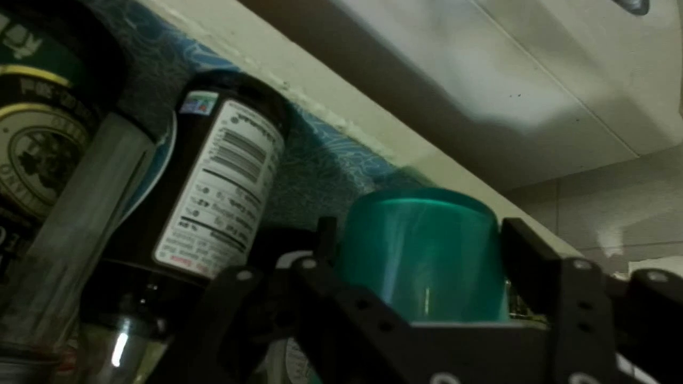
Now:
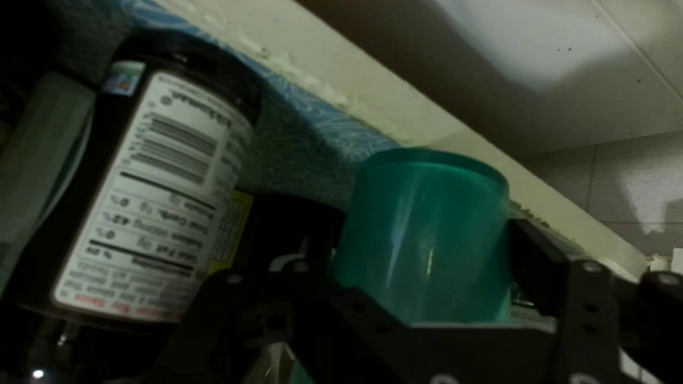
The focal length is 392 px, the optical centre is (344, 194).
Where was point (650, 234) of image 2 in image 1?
[612, 257]
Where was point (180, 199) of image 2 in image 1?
[242, 192]
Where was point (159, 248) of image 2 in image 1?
[227, 227]
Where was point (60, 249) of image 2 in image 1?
[158, 223]
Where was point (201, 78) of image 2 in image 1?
[256, 106]
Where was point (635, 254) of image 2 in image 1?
hidden
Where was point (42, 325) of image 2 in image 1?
[146, 278]
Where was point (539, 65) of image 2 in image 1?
[501, 111]
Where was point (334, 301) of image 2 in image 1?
on the gripper
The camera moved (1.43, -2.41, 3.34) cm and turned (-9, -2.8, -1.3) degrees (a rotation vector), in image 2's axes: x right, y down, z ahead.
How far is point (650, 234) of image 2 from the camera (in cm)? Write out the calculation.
Match in image 1: (612, 257)
Lens distortion: small
With the camera's turn undone = (612, 257) rotated by (9, 2.8, 1.3) degrees = (636, 202)
Shift in y = 202 - 234 = -32 px
Pixels from centre = 202 - 194 = 8 px
Depth = (focal length * move down - pixels from centre * move ahead) / shift = (392 * (-2.41) - 8 * 3.34) / (-32) = (-944.72 - 26.72) / (-32) = -971.44 / (-32) = 30.4 cm
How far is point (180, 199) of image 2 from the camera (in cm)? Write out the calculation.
Match in image 1: (242, 192)
Lens distortion: small
With the camera's turn undone = (242, 192) rotated by (9, 2.8, 1.3) degrees = (262, 128)
Shift in x = 262 - 180 = 82 px
Pixels from centre = 262 - 344 = -82 px
Depth = (focal length * move right - pixels from centre * move ahead) / shift = (392 * 1.43 - (-82) * 3.34) / 82 = (560.56 - (-273.88)) / 82 = 834.44 / 82 = 10.2 cm
